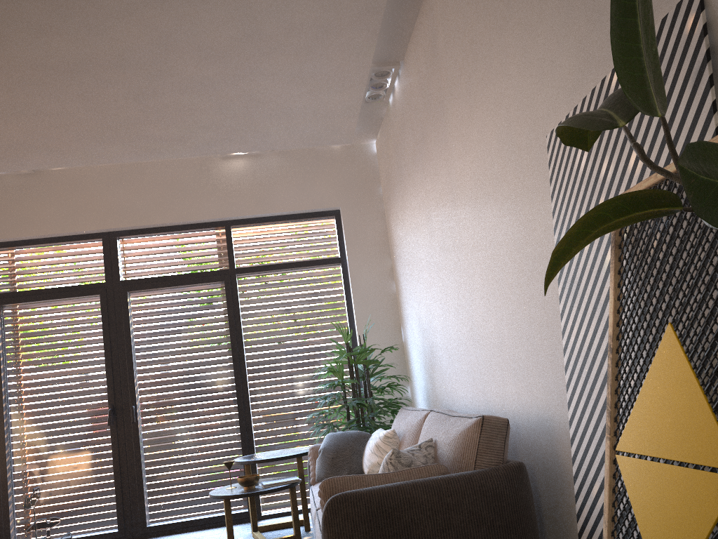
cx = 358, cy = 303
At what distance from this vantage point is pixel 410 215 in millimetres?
5161

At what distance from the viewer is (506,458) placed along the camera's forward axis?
2833 mm

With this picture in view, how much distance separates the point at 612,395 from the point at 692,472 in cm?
41

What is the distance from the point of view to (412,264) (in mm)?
5294

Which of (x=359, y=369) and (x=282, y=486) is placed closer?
(x=282, y=486)

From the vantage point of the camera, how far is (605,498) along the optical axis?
183 cm

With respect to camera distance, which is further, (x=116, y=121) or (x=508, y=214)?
(x=116, y=121)

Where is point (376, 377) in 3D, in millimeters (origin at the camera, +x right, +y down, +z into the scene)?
(162, 667, 5634)

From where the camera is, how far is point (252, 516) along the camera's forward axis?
16.9 feet

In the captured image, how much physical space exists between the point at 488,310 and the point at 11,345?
468 centimetres

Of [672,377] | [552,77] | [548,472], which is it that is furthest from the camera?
[548,472]

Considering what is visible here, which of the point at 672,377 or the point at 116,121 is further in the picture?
the point at 116,121

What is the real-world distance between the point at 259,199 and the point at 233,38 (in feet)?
7.44

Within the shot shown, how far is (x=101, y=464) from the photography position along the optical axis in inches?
229

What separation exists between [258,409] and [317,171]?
96.0 inches

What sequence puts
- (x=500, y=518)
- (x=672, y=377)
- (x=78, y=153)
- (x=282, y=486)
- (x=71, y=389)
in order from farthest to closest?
(x=71, y=389) → (x=78, y=153) → (x=282, y=486) → (x=500, y=518) → (x=672, y=377)

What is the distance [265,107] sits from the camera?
5.01m

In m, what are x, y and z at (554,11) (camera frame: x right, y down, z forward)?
(0.74, -1.11, 2.36)

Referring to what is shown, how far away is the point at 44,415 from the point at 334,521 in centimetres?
433

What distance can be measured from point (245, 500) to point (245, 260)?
233cm

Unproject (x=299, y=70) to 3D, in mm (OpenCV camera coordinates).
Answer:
(-430, -1689, 4502)

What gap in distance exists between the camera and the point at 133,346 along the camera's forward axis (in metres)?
5.99

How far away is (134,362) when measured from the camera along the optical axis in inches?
234
